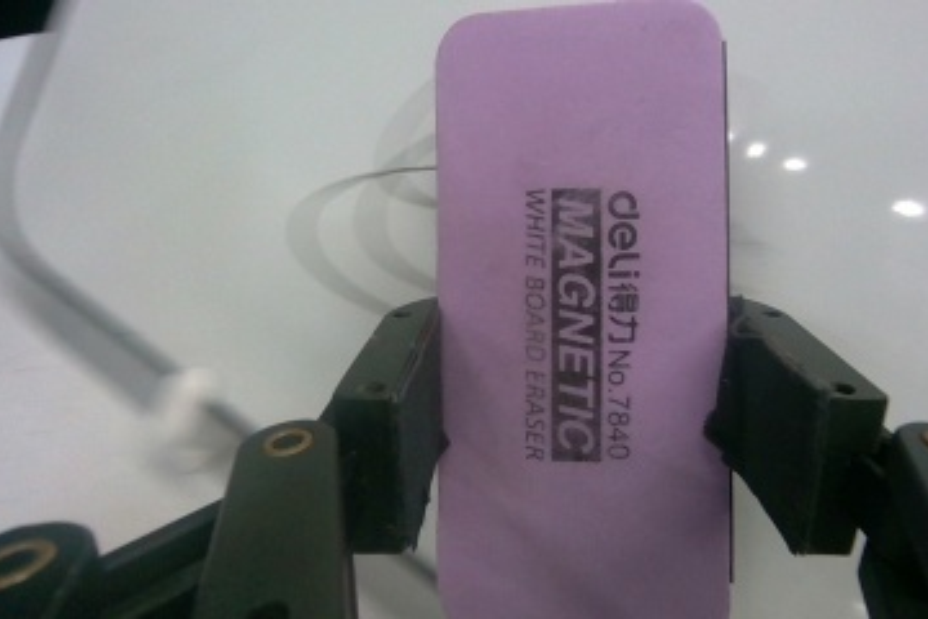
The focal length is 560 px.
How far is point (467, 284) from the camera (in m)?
0.088
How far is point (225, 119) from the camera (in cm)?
16.0
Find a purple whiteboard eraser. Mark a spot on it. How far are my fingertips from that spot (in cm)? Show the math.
Where the fingertips would meet: at (574, 341), depth ≈ 11.2 cm
Purple whiteboard eraser: at (586, 514), depth ≈ 8.9 cm
Ahead = object depth - fingertip depth = 8.9 - 11.2 = -2.3 cm
Right of the fingertips ≈ 0.0 cm
Down from the fingertips ≈ 2.6 cm
Total distance = √(ahead² + right² + down²) = √((-2.3)² + 0.0² + 2.6²) = 3.5 cm
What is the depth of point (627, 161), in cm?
8.3
